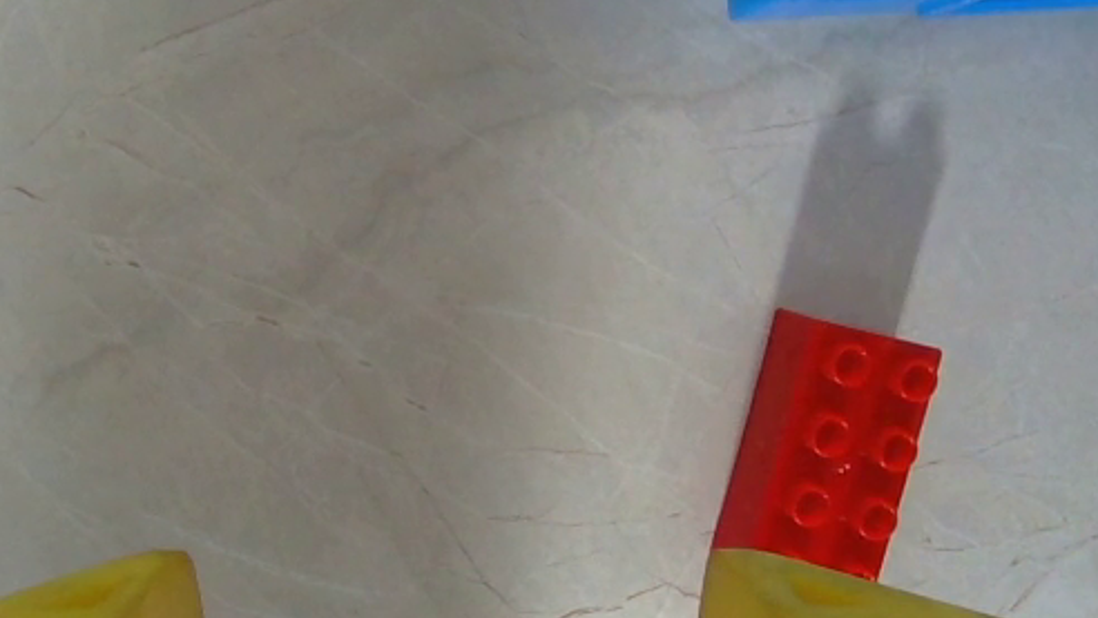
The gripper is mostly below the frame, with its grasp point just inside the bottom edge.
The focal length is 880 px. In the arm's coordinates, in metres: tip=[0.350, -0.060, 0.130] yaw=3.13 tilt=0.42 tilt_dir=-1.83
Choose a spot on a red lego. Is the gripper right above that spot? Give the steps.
Red lego: pixel (844, 393)
Spot straight below the gripper: (394, 400)
Error right in the image ≈ 0.097 m
Error up in the image ≈ 0.002 m
Image right, in the arm's axes = (cos(yaw), sin(yaw)) = (cos(3.13), sin(3.13)) = (-1.000, 0.012)
Image up, in the arm's axes = (-sin(yaw), cos(yaw)) = (-0.012, -1.000)
Move = error right × image right + error up × image up = 0.097 × (-1.000, 0.012) + 0.002 × (-0.012, -1.000) = (-0.097, -0.001) m
New position = tip + move = (0.350, -0.060) + (-0.097, -0.001) = (0.253, -0.061) m
Length of the move = √((-0.097)² + (-0.001)²) = 0.097 m
Lined up (within 0.02 m)? 0.097 ≥ 0.02, so no
